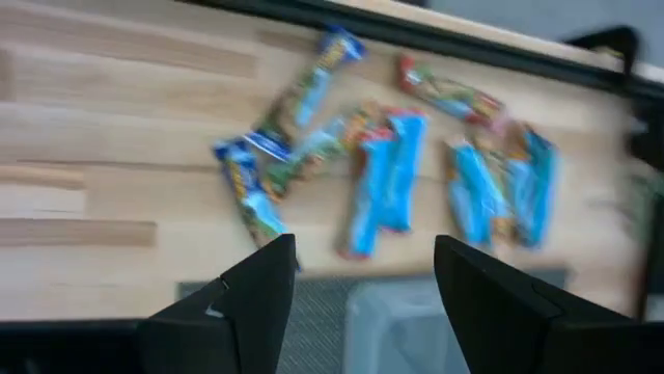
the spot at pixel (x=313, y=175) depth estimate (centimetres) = 30.2
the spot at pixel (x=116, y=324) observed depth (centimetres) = 3.5
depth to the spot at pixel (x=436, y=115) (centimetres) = 35.5
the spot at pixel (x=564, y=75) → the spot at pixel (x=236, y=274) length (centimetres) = 45.2
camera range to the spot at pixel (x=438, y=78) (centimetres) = 33.0
